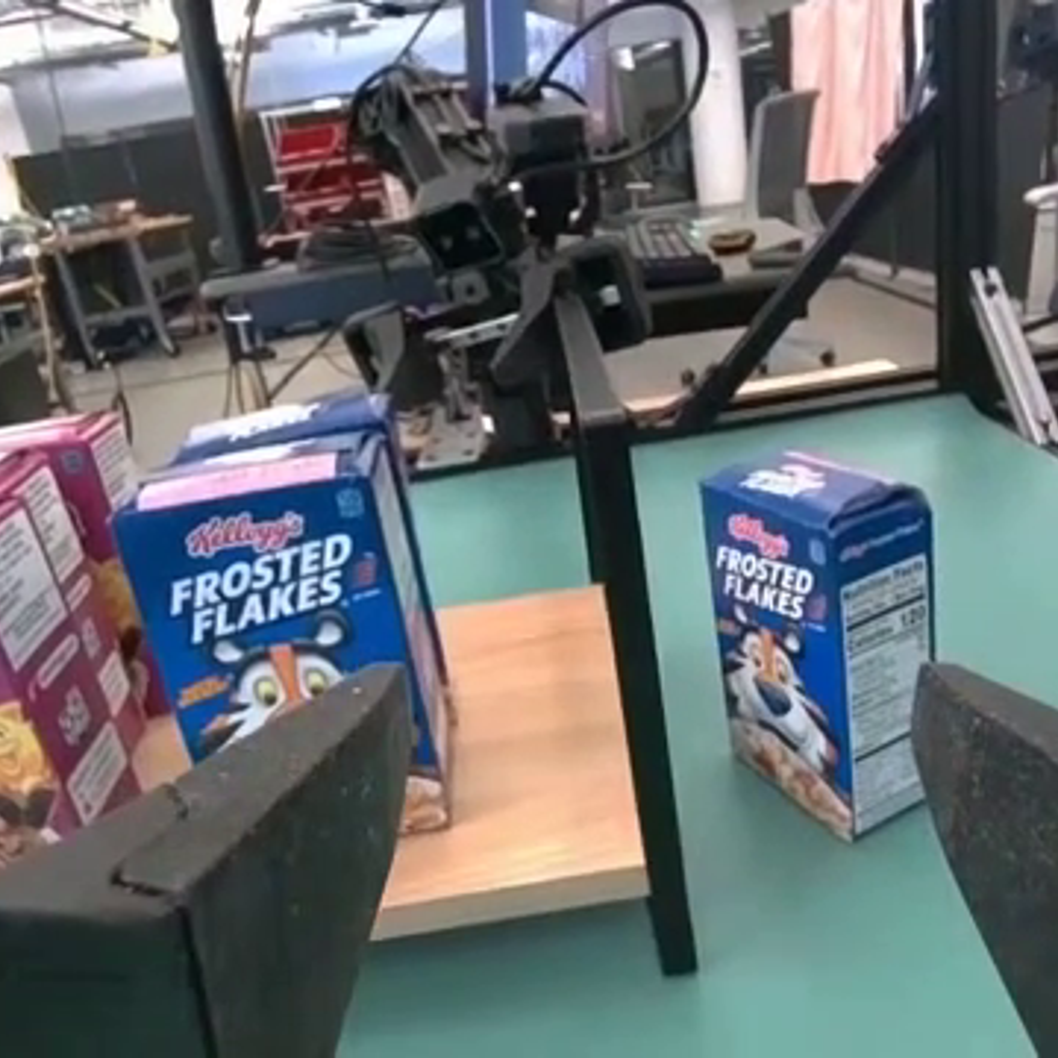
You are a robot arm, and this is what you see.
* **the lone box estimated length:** 13 centimetres.
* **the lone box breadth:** 8 centimetres.
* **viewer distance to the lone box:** 32 centimetres.
